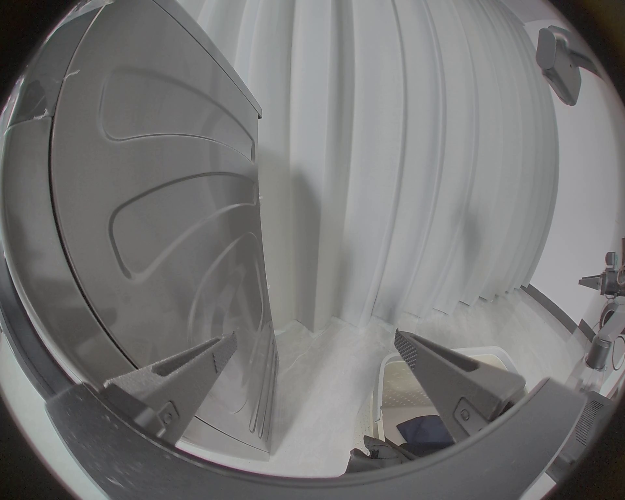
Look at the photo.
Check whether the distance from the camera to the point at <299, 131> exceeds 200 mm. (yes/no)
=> yes
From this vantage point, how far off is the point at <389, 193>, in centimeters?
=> Measured from the camera, the point at <389, 193> is 50.6 cm away.
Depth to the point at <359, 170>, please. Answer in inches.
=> Along the camera's viewing axis, the point at <359, 170> is 21.3 in out.
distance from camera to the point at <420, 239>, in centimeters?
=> The distance from the camera to the point at <420, 239> is 58.5 cm.
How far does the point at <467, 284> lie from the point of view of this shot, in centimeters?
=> From the lens, the point at <467, 284> is about 80.4 cm away.
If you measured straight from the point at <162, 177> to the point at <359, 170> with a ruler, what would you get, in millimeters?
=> From the point at <162, 177> to the point at <359, 170> it is 570 mm.
